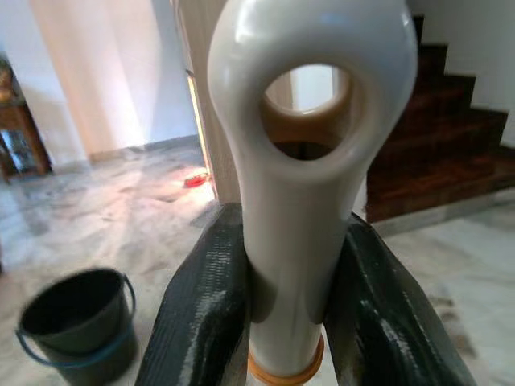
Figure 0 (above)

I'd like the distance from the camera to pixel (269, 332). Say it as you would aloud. Three inches.
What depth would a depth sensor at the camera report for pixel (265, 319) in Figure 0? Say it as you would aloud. Three inches.
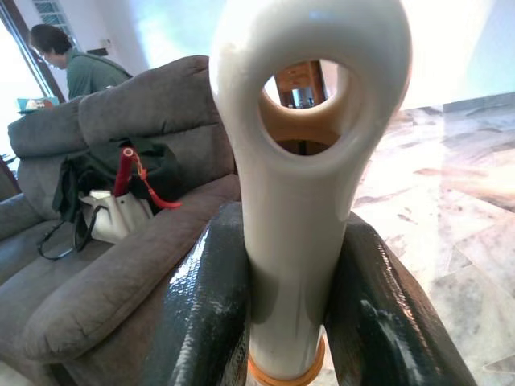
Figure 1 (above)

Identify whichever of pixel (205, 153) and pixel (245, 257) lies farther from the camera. Pixel (205, 153).
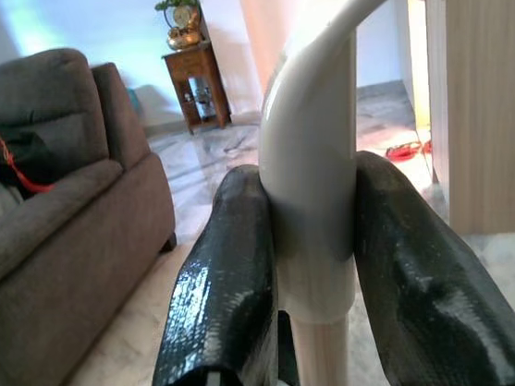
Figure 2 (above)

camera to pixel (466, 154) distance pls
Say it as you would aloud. Forty-four inches.
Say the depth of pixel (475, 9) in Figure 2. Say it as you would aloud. Thirty-seven inches.
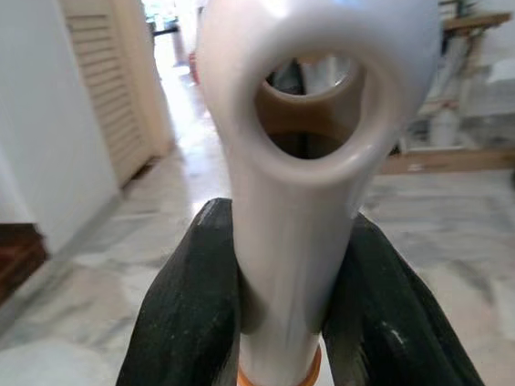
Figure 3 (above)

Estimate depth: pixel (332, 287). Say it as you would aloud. Three inches.
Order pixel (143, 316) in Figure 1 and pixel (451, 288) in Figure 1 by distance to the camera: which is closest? Pixel (143, 316) in Figure 1.
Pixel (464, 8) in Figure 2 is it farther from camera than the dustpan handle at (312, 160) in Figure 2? Yes.
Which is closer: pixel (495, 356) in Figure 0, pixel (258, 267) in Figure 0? Pixel (258, 267) in Figure 0.
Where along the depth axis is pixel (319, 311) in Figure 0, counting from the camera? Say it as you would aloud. Three inches.
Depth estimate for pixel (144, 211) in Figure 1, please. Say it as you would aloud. Forty inches.
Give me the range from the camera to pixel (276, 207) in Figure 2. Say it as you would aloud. Three inches.
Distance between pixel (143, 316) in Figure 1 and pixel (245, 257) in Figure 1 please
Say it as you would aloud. Thirty inches.
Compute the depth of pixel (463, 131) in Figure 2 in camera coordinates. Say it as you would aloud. Forty-three inches.
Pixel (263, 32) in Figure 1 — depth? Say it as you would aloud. Three inches.
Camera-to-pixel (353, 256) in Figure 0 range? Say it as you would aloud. Three inches.
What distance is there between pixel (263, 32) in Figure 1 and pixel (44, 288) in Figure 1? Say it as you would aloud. Forty-two inches.
